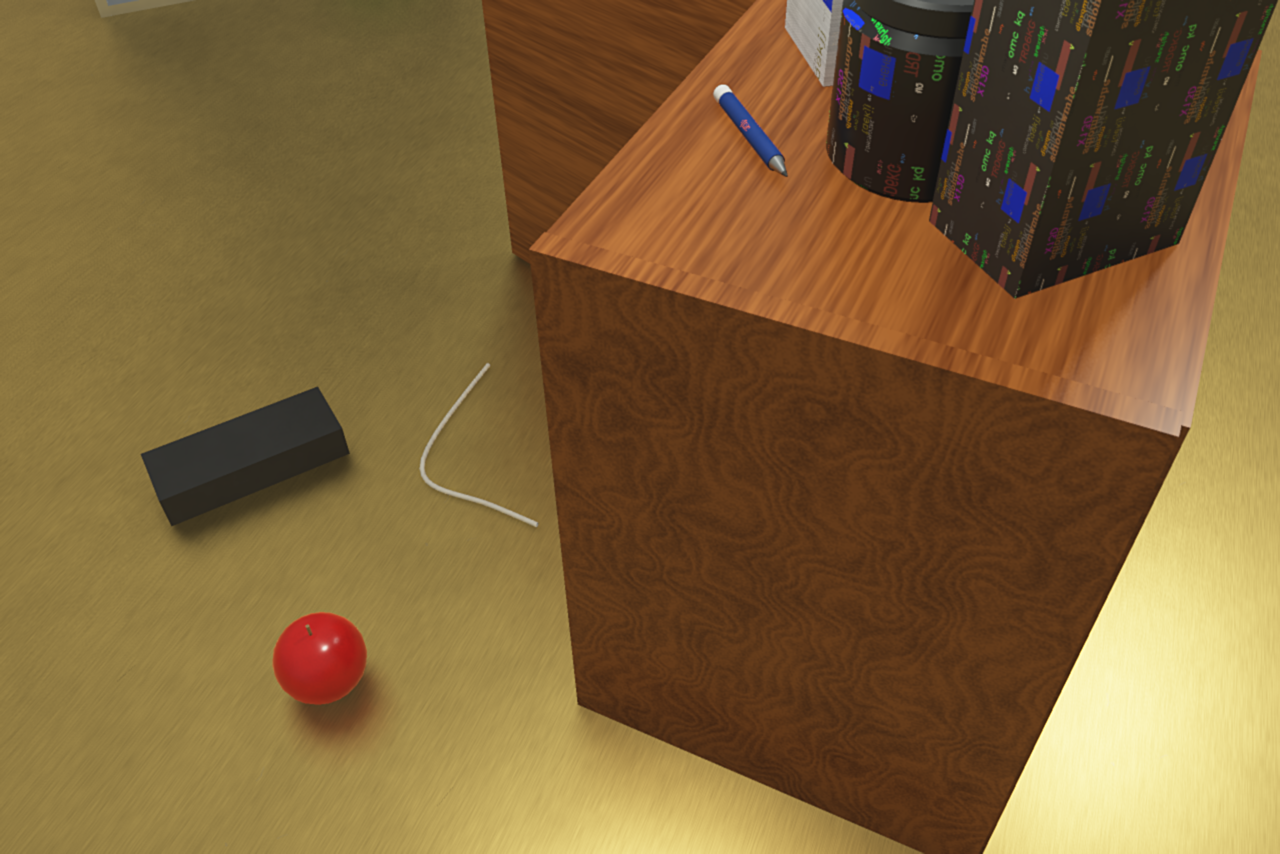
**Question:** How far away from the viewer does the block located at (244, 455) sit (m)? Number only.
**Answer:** 0.934

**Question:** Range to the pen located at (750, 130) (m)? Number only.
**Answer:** 0.566

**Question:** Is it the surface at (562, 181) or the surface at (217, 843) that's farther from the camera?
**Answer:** surface at (562, 181)

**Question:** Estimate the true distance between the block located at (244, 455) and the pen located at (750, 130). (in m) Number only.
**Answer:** 0.565

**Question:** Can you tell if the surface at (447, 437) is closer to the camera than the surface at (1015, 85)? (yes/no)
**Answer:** No

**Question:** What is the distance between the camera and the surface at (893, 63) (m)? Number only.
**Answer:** 0.484

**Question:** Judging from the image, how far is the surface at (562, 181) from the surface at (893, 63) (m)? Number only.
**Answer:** 0.588

